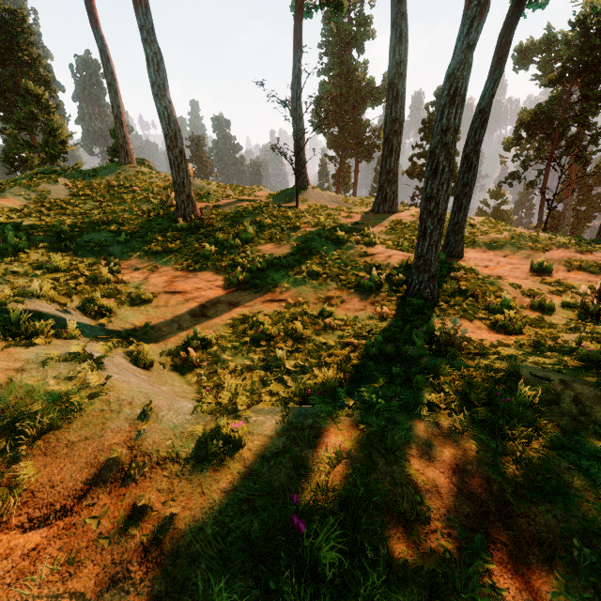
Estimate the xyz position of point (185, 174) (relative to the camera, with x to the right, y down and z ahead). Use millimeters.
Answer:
(-5039, -5533, 13164)

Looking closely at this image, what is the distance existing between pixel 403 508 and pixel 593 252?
51.0 ft

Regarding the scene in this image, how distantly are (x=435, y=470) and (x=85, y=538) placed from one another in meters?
2.69

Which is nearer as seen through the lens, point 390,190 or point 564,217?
point 390,190

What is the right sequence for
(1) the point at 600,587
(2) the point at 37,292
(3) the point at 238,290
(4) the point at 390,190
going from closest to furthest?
(1) the point at 600,587 < (2) the point at 37,292 < (3) the point at 238,290 < (4) the point at 390,190

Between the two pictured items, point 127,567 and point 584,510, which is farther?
point 584,510

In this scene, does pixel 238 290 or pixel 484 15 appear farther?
pixel 238 290

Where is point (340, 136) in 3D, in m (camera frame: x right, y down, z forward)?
(7.11, -29.21, 53.56)

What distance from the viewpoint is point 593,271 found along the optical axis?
10914mm

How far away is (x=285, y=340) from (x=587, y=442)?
4827mm

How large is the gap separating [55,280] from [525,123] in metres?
40.8

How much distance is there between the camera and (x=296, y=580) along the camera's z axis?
1800 mm

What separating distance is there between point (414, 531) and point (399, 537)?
13 cm

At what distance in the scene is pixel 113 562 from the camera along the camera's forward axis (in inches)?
75.7

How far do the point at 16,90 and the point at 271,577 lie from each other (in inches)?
2410

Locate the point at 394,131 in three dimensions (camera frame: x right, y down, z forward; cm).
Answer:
(510, -911, 1623)

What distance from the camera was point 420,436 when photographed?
115 inches

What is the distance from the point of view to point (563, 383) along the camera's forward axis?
3.58 metres

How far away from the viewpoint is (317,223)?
13.5m

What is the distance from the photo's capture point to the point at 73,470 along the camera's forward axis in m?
2.47

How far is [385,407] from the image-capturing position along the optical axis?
3.16 meters

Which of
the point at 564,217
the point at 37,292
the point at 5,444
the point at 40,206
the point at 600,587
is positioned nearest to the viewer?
the point at 600,587

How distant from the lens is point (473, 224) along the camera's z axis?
17062 mm
